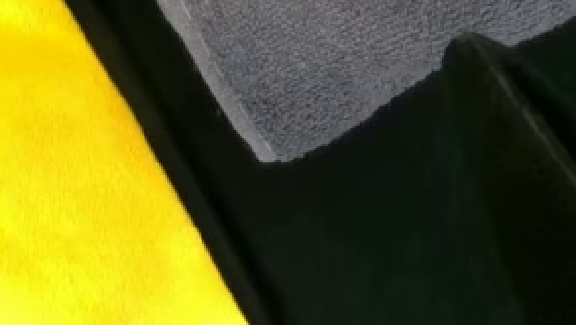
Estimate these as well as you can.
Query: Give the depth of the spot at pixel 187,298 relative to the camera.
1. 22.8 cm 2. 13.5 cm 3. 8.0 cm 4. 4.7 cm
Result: 1. 22.8 cm
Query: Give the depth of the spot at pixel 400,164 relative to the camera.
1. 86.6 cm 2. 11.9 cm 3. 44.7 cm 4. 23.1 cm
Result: 4. 23.1 cm
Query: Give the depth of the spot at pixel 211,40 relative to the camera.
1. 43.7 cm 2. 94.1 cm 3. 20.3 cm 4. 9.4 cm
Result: 3. 20.3 cm
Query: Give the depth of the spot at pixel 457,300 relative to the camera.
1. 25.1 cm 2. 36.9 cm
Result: 1. 25.1 cm
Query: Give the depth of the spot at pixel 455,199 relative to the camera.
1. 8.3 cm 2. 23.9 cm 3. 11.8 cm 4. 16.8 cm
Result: 2. 23.9 cm
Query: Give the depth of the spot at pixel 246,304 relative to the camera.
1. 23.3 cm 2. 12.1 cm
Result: 1. 23.3 cm
